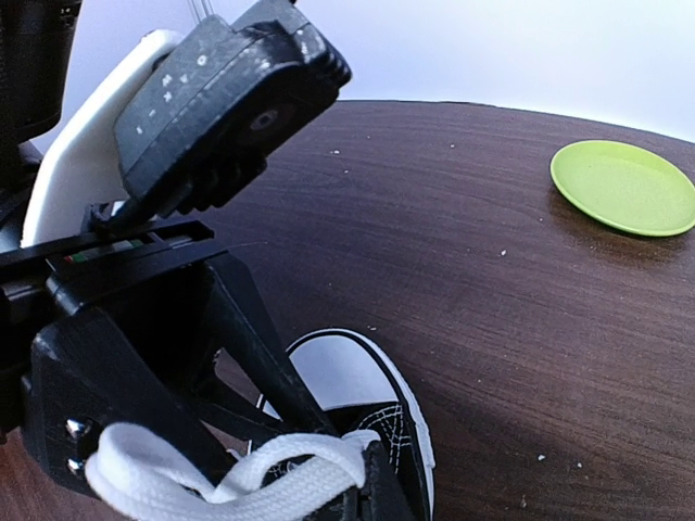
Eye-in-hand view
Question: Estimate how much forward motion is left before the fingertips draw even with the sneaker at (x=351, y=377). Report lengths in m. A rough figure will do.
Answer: 0.07 meters

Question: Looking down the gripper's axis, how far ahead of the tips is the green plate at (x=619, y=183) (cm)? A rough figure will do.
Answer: 22 centimeters

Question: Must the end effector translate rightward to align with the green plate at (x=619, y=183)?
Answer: yep

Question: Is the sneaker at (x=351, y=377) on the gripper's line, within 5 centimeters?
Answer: yep

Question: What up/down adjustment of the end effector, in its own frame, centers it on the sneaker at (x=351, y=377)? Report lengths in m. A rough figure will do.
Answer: down 0.03 meters

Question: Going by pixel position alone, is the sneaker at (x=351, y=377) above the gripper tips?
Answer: yep

